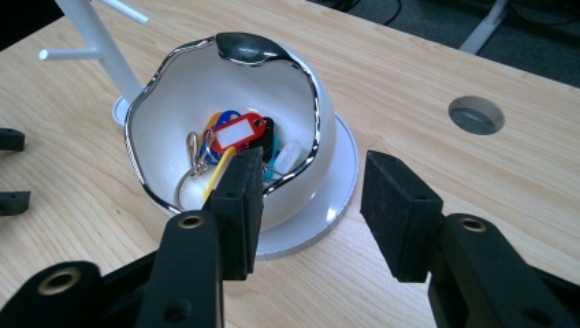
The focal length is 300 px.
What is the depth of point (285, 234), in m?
0.220
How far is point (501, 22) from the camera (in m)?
1.330
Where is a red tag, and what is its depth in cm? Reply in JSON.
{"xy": [238, 131], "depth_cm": 23.7}
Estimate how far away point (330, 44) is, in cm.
35.5
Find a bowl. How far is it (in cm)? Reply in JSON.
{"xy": [230, 71], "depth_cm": 23.2}
